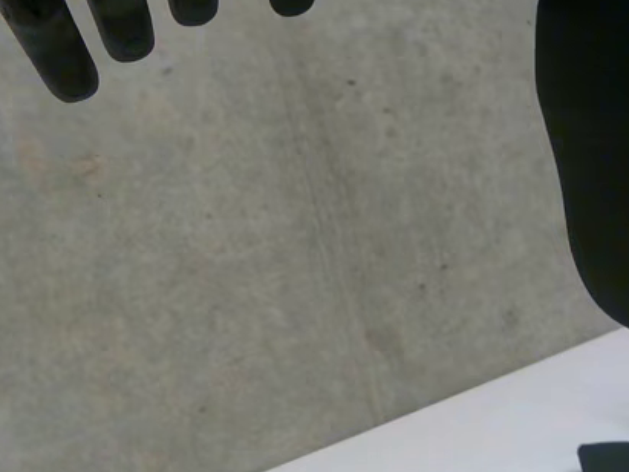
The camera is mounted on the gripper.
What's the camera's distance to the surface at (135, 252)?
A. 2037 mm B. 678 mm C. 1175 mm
B
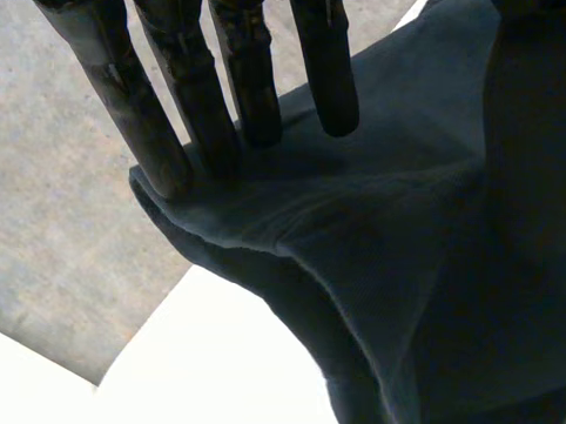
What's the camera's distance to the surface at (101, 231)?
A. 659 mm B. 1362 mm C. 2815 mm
A
